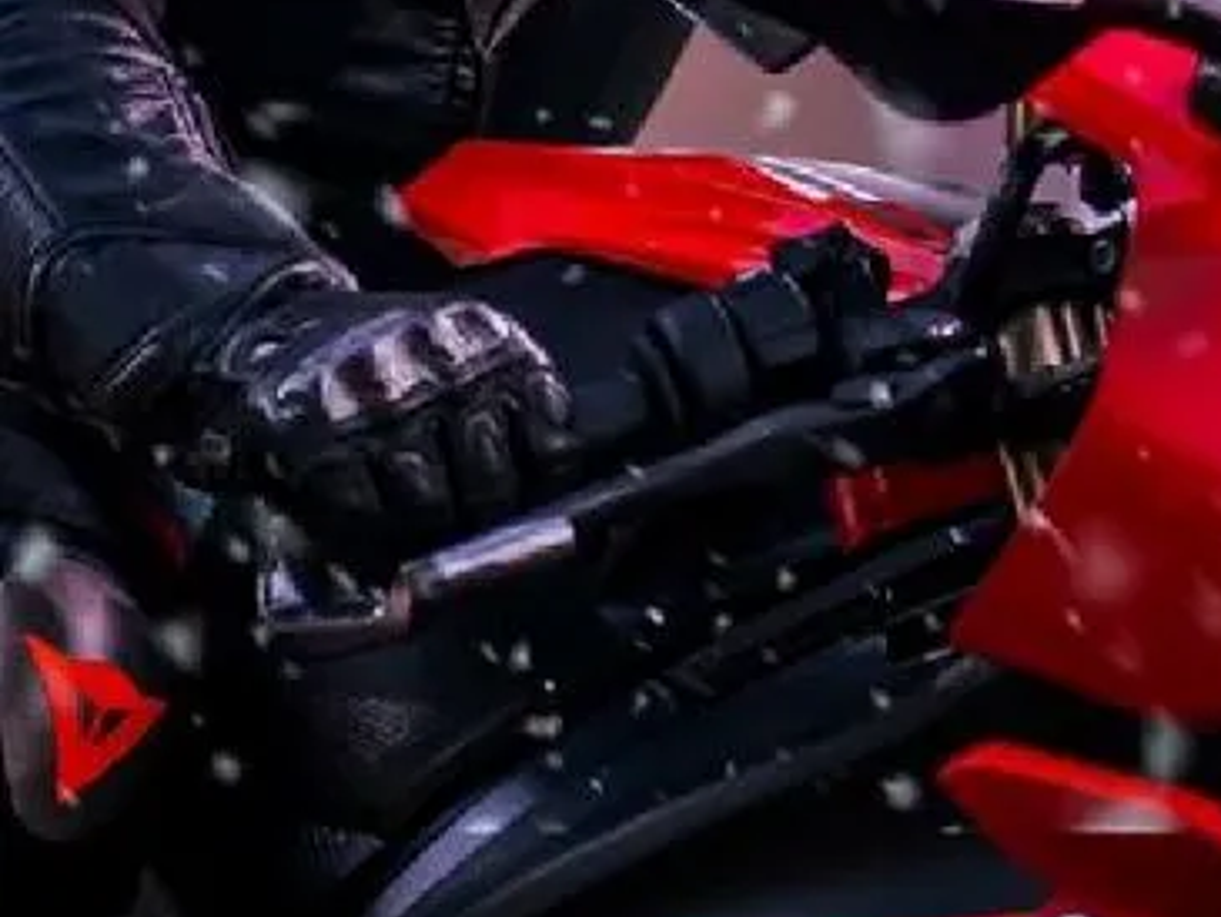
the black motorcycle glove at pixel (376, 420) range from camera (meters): 1.54
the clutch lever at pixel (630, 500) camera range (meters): 1.48
